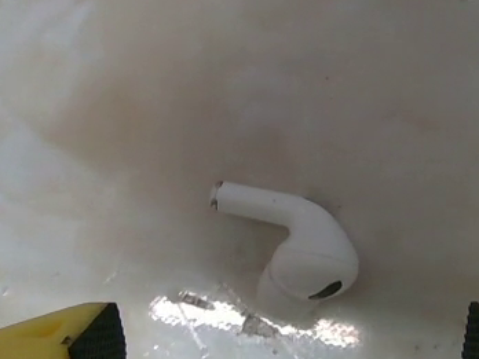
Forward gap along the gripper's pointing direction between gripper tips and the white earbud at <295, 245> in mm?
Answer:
21 millimetres
